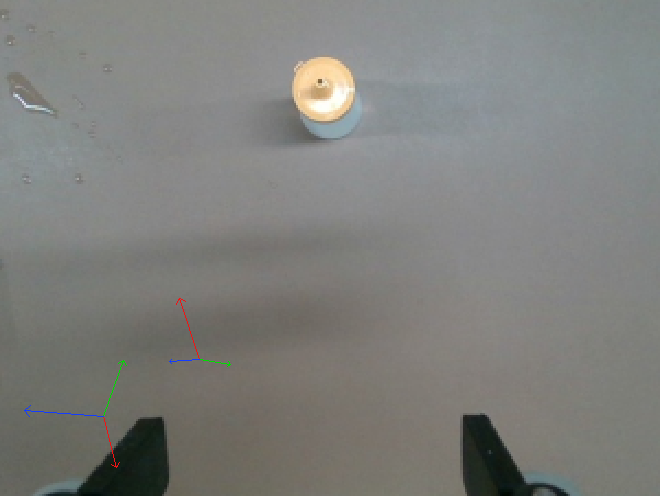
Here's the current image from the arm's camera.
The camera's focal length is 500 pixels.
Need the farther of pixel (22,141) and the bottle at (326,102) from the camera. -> It would be pixel (22,141).
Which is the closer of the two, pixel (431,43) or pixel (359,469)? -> Pixel (431,43) is closer.
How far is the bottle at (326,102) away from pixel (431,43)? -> Straight line: 20.5 cm.
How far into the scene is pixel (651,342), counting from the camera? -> 59.4 cm, roughly.
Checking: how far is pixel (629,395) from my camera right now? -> Roughly 60.8 cm from the viewpoint.
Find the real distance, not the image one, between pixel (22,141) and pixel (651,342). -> Approximately 79.2 cm.
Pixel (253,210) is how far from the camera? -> Depth: 59.6 cm.
